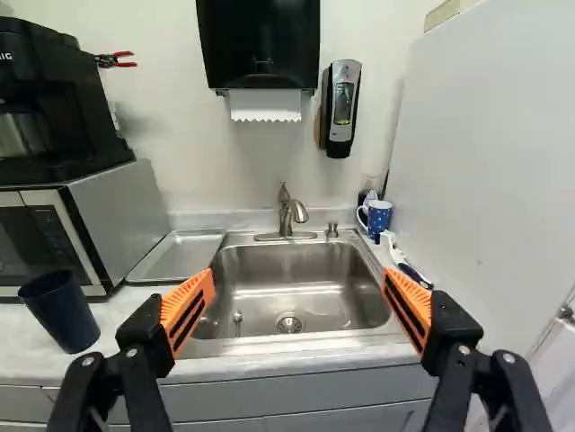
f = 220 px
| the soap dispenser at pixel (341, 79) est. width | 5 inches |
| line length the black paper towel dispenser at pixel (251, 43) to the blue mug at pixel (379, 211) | 25 inches |
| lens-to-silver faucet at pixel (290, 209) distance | 29 inches |
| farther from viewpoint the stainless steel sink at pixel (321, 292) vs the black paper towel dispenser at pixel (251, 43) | the stainless steel sink |
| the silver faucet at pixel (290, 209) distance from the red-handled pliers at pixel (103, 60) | 27 inches |
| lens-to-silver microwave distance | 21 inches |
